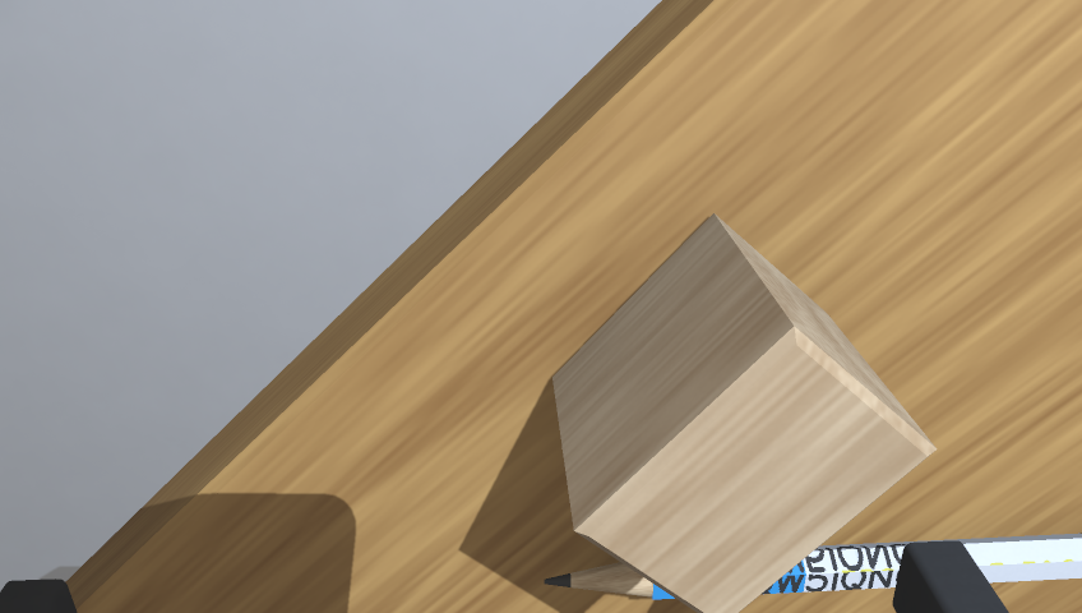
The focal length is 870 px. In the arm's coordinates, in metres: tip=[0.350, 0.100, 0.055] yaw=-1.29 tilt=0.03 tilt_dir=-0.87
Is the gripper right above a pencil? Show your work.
Pencil: at (873, 566)
Where the gripper would land: (488, 405)
Error right in the picture: about 0.073 m
Error up in the picture: about -0.037 m
Picture right, in the arm's axes = (cos(yaw), sin(yaw)) = (cos(-1.29), sin(-1.29)) = (0.277, -0.961)
Picture up, in the arm's axes = (-sin(yaw), cos(yaw)) = (0.961, 0.277)
Move = error right * picture right + error up * picture up = 0.073 * (0.277, -0.961) + (-0.037) * (0.961, 0.277) = (-0.015, -0.080) m
Target = tip + move = (0.350, 0.100) + (-0.015, -0.080) = (0.335, 0.020) m
Distance to move = sqrt((-0.015)^2 + (-0.080)^2) = 0.081 m
Lined up (within 0.02 m)? 0.081 >= 0.02, so no
